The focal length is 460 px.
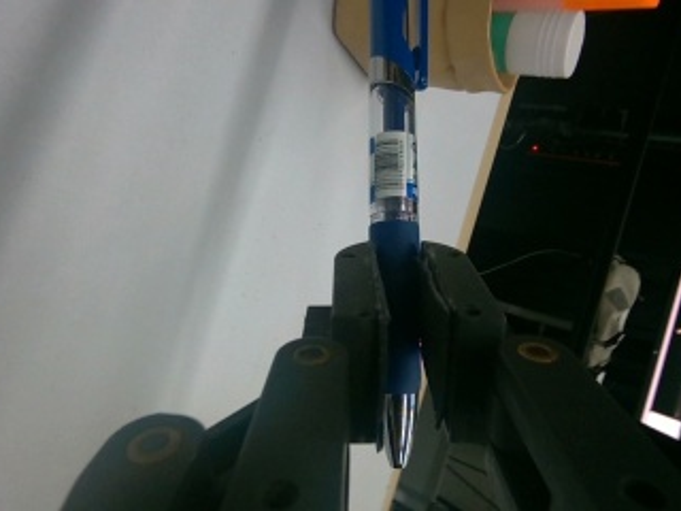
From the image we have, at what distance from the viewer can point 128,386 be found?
0.564ft

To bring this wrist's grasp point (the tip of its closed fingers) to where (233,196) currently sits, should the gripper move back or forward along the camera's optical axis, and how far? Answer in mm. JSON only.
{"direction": "forward", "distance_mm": 81}

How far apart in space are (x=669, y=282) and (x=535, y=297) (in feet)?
1.443

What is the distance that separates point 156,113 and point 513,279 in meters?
1.612

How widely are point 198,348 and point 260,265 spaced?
0.150ft

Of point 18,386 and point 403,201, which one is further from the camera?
point 18,386

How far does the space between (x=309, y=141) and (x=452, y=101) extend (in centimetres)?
17.3

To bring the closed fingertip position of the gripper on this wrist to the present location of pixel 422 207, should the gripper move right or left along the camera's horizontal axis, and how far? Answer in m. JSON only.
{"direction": "right", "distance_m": 0.050}

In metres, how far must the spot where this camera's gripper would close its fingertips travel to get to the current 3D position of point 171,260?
0.098

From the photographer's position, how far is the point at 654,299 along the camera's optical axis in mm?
1173

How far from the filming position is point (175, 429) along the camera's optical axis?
0.190 feet

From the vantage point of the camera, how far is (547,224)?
159.1 centimetres

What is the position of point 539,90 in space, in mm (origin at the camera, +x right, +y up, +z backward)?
(616, 510, -1405)

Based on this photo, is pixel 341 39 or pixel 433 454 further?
pixel 433 454

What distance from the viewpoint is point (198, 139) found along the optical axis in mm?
173

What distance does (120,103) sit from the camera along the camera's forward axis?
0.481 ft

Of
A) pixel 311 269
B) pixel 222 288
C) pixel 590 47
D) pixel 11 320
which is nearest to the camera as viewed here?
pixel 11 320

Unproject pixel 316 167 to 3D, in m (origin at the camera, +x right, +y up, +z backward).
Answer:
(-0.012, 0.044, -0.233)

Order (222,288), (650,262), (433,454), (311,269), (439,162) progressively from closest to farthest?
(222,288) → (311,269) → (439,162) → (650,262) → (433,454)

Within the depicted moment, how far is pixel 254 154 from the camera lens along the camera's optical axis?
0.647 ft

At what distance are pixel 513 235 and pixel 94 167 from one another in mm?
1651

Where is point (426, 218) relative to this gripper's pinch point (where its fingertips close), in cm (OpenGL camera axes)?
(5.5, 3.5, -24.6)

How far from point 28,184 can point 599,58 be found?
1538 mm

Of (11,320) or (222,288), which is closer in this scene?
(11,320)

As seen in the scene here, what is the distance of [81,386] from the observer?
157mm

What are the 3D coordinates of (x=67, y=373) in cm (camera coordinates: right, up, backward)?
(-8.9, -3.8, -15.2)

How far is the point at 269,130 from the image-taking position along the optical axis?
0.660ft
